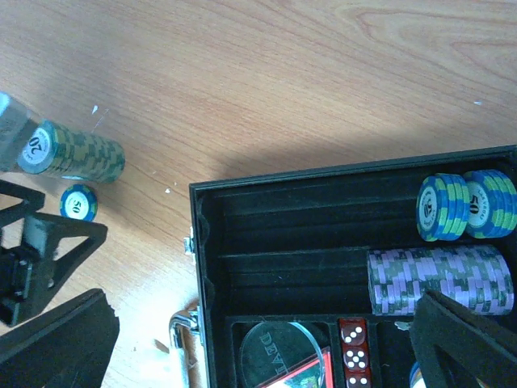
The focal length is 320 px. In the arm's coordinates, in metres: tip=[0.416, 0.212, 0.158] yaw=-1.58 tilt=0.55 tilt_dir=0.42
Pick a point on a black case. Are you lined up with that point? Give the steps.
Black case: pixel (283, 242)
Going straight down, the gripper lands at: (308, 252)
Offset right in the image ≈ -0.020 m
Offset up in the image ≈ 0.005 m
Image right, in the arm's axes = (cos(yaw), sin(yaw)) = (cos(-1.58), sin(-1.58)) = (-0.009, -1.000)
Image up, in the arm's axes = (-sin(yaw), cos(yaw)) = (1.000, -0.009)
Move = offset right × image right + offset up × image up = -0.020 × (-0.009, -1.000) + 0.005 × (1.000, -0.009) = (0.005, 0.020) m
New position = tip + move = (0.416, 0.212) + (0.005, 0.020) = (0.421, 0.232) m
Length of the move = √(0.005² + 0.020²) = 0.021 m
Lined up (within 0.02 m)? 0.021 ≥ 0.02, so no
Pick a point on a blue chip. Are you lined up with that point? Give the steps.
Blue chip: pixel (77, 205)
Going straight down, the gripper lands at: (308, 252)
Offset right in the image ≈ -0.209 m
Offset up in the image ≈ 0.031 m
Image right, in the arm's axes = (cos(yaw), sin(yaw)) = (cos(-1.58), sin(-1.58)) = (-0.009, -1.000)
Image up, in the arm's axes = (-sin(yaw), cos(yaw)) = (1.000, -0.009)
Move = offset right × image right + offset up × image up = -0.209 × (-0.009, -1.000) + 0.031 × (1.000, -0.009) = (0.033, 0.209) m
New position = tip + move = (0.416, 0.212) + (0.033, 0.209) = (0.449, 0.421) m
Length of the move = √(0.033² + 0.209²) = 0.212 m
Lined up (within 0.02 m)? 0.212 ≥ 0.02, so no
